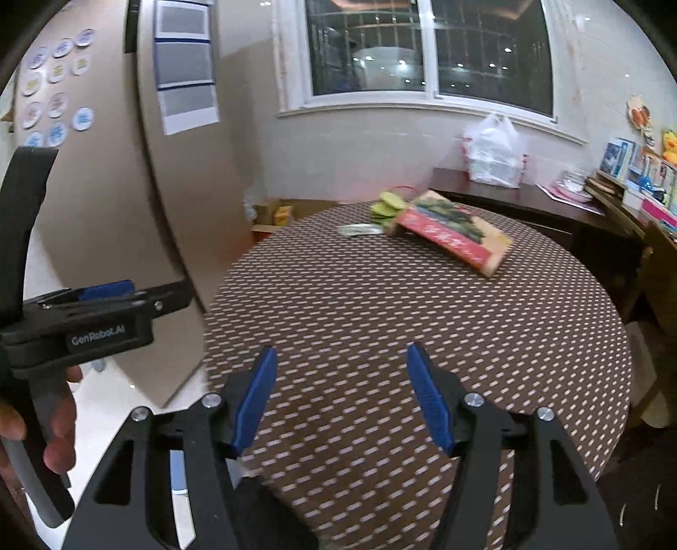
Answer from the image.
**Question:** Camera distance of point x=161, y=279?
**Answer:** Point x=161, y=279 sits about 77.4 cm away.

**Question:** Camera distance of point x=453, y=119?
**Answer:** Point x=453, y=119 sits about 91.8 cm away.

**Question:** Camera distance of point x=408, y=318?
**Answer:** Point x=408, y=318 sits about 24.8 cm away.

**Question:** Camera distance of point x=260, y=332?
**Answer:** Point x=260, y=332 sits about 24.1 cm away.

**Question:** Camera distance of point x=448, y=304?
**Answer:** Point x=448, y=304 sits about 25.9 cm away.

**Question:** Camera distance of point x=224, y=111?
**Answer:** Point x=224, y=111 sits about 85.1 cm away.

